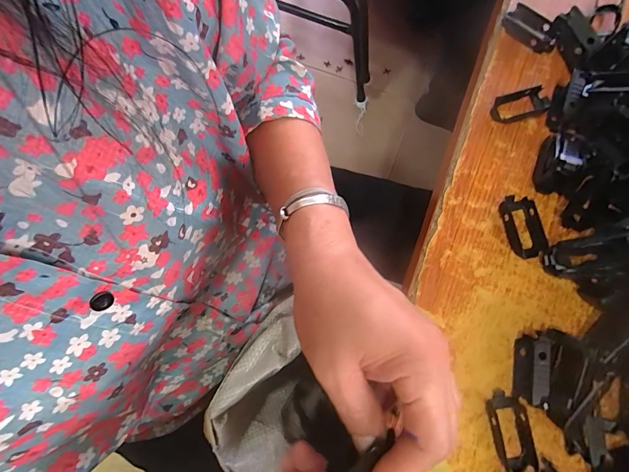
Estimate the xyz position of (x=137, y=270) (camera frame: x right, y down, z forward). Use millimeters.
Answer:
(-108, 21, 203)

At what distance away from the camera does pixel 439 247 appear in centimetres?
26.3

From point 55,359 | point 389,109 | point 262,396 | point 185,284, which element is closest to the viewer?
point 55,359

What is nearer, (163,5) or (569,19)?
(163,5)

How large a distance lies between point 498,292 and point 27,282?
0.978 feet

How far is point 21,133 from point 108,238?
2.62 inches

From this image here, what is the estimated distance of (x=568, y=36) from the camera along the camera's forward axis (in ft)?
0.949

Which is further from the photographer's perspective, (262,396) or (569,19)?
(262,396)

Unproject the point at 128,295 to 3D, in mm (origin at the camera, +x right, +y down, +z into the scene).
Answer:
(-114, 36, 204)

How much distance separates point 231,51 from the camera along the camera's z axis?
0.208 metres

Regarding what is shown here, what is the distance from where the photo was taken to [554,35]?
0.968ft

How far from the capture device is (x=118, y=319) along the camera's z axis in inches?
8.00

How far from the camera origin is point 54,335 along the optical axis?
0.580ft

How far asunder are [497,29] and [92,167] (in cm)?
34.7

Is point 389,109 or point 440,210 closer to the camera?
point 440,210

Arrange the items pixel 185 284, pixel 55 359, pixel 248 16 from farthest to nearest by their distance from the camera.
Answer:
pixel 185 284 → pixel 248 16 → pixel 55 359

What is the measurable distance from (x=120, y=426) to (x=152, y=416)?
0.091m

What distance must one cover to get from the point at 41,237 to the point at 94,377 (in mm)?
90

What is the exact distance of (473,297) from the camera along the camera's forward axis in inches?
10.08

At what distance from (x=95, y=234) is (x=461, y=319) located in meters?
0.250

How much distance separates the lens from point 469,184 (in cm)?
27.4

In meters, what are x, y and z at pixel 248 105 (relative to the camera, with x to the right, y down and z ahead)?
(-0.051, -0.101, 0.256)

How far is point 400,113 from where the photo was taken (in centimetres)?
92.5
